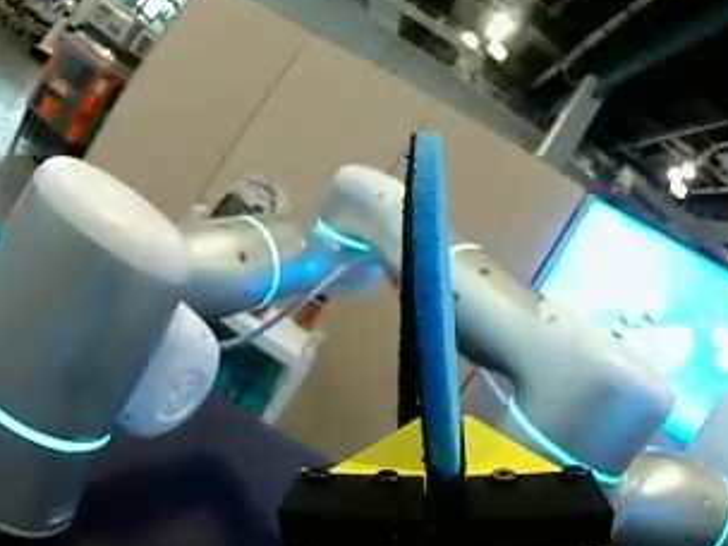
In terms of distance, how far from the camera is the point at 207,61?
8.024ft

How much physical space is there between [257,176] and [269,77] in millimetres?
506

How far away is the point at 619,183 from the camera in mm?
7090

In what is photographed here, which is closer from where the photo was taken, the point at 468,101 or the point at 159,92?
the point at 159,92

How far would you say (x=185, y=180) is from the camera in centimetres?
246.4

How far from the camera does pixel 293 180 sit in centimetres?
236.3

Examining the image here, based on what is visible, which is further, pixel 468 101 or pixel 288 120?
pixel 468 101

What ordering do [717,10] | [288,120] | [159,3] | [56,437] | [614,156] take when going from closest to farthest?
[56,437] < [288,120] < [717,10] < [159,3] < [614,156]

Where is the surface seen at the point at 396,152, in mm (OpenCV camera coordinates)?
(142, -550, 2266)

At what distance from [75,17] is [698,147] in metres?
8.774

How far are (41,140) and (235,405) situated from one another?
152.89 inches

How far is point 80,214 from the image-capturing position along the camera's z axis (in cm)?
18.7

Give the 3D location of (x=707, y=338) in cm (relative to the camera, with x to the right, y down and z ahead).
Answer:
(122.3, 27.0, 151.8)

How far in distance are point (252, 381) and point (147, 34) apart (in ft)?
10.802

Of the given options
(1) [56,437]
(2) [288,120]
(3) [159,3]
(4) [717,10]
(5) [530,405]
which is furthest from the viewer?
(3) [159,3]

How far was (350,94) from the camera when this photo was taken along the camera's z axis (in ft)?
7.603

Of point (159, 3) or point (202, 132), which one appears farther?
point (159, 3)

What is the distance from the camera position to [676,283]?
1.617 m

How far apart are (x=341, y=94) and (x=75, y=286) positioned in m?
2.302

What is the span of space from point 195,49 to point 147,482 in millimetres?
2390

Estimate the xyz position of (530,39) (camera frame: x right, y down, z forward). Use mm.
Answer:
(2305, -3336, 6398)

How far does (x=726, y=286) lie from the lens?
4.925 ft

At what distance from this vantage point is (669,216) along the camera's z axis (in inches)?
277.48
